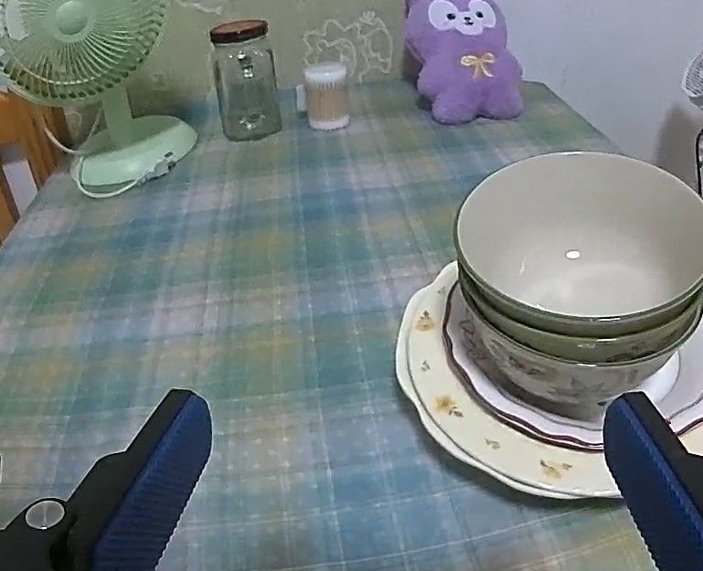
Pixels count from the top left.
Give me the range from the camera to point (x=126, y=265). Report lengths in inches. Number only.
19.1
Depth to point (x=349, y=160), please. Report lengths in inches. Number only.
24.1
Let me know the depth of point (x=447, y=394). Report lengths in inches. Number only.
11.4
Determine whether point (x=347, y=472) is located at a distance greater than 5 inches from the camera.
yes
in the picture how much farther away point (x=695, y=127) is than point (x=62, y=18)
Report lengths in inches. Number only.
16.6
